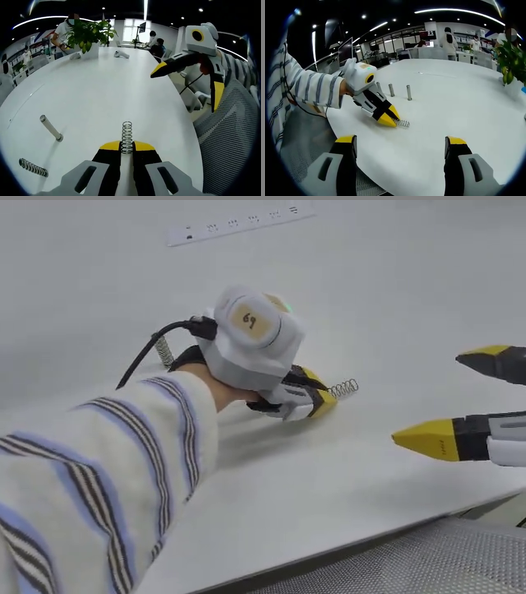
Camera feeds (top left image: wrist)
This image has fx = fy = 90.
[INFO] distance from camera to the tabletop at column 122, row 81: 29 cm
[INFO] the white pot at column 93, row 50 camera distance: 52 cm
[INFO] estimated width of the spring at column 127, row 132: 2 cm
